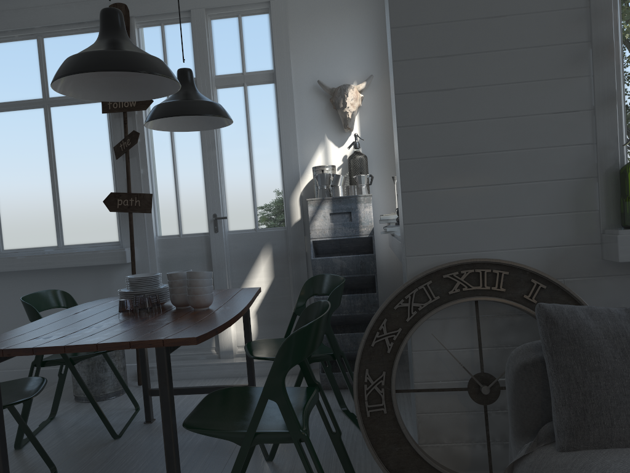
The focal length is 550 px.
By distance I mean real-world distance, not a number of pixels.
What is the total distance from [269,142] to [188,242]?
46.9 inches

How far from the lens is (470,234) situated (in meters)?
2.49

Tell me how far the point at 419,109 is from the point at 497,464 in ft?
5.49

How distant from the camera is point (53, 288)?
5.17m

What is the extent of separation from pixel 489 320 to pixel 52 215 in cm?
431

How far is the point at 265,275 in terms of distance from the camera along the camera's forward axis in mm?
5023

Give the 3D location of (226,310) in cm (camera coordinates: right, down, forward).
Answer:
(-47, 34, 290)

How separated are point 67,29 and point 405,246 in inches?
166

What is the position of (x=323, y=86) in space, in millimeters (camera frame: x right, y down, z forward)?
(72, -1390, 4749)

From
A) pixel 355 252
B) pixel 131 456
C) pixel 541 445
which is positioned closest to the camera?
pixel 541 445

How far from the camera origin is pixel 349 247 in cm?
439

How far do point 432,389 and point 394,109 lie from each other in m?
1.29

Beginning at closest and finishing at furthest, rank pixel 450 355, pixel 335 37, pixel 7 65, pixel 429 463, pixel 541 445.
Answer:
pixel 541 445 < pixel 429 463 < pixel 450 355 < pixel 335 37 < pixel 7 65

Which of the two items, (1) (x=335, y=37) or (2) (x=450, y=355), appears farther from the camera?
(1) (x=335, y=37)

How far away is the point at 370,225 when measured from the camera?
422 centimetres

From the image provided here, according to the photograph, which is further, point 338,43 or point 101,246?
point 101,246

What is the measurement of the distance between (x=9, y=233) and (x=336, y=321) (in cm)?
330

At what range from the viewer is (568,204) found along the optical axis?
2.44m

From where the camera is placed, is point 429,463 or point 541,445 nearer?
point 541,445

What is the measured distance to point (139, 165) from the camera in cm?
501

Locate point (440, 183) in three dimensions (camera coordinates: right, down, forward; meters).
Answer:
(0.57, -0.28, 2.49)

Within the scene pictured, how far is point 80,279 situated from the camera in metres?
5.14

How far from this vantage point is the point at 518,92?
243cm
